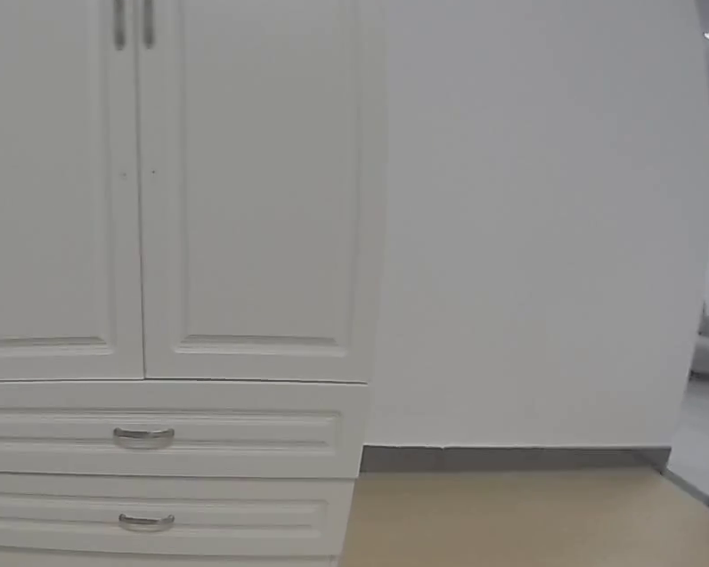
### What's the range from the camera to the spot at (150, 26), in centimeters?
68.3 cm

### Looking from the camera, how much further away is the spot at (541, 393) than the spot at (470, 532), in centimeters?
47.0 cm

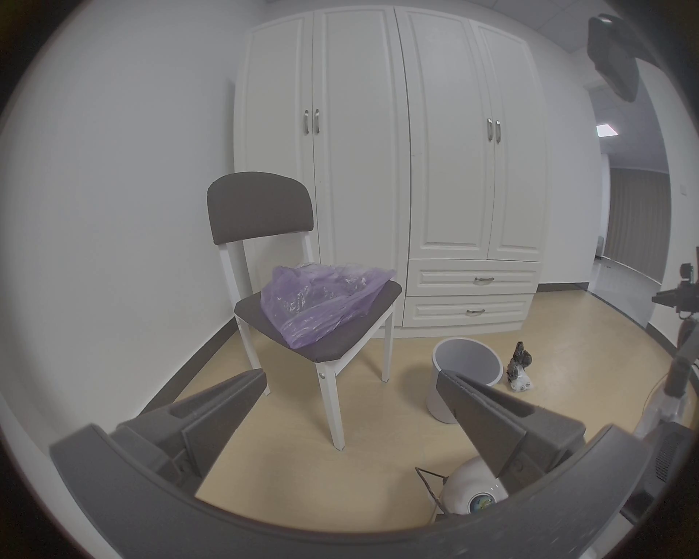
### What's the range from the camera to the spot at (227, 193), in centimeters?
43.3 cm

### Looking from the camera, how much further away is the spot at (491, 182) than the spot at (265, 432), in centimeters?
14.9 cm

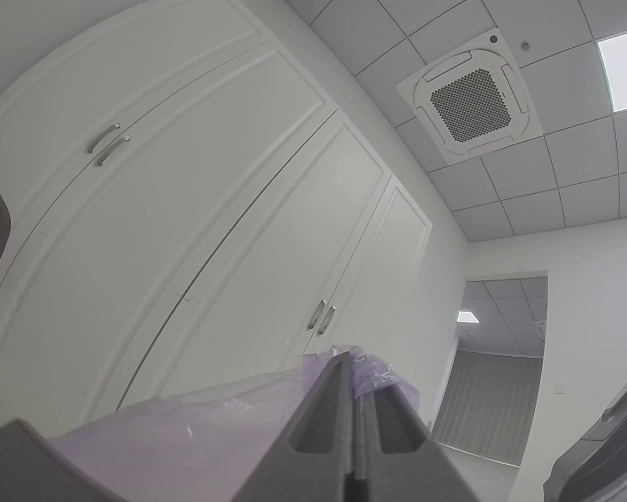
### What's the range from the camera to the spot at (242, 318), in centimeters?
67.6 cm

### Looking from the camera, how much further away is the spot at (408, 367) than the spot at (179, 317), in centimeters?
130.2 cm

